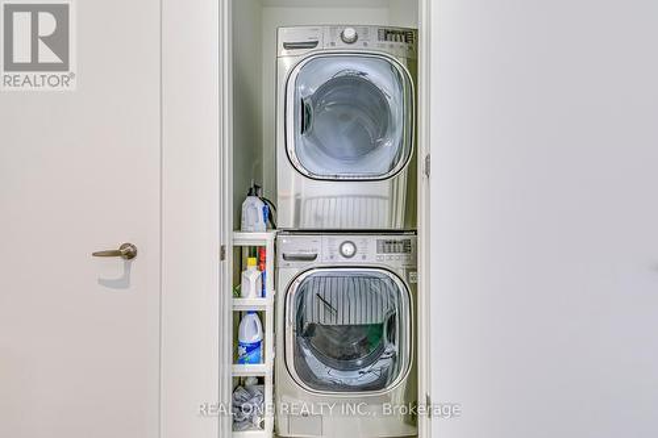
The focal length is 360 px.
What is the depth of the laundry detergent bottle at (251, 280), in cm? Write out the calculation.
Edges: (251, 256), (251, 298)
True size ≈ 18.6 cm
Apparent size = 298 - 256 = 42 px
Distance from the camera = focal length · true size / apparent size = 360 · 18.6 / 42 = 159.4 cm
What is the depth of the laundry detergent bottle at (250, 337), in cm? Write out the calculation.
Edges: (250, 311), (249, 364)
True size ≈ 23.4 cm
Apparent size = √((250 - 249)² + (364 - 311)²) = 53 px
Distance from the camera = focal length · true size / apparent size = 360 · 23.4 / 53 = 158.9 cm
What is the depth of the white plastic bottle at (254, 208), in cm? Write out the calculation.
Edges: (255, 184), (254, 232)
True size ≈ 21.9 cm
Apparent size = √((255 - 254)² + (232 - 184)²) = 48 px
Distance from the camera = focal length · true size / apparent size = 360 · 21.9 / 48 = 164.2 cm
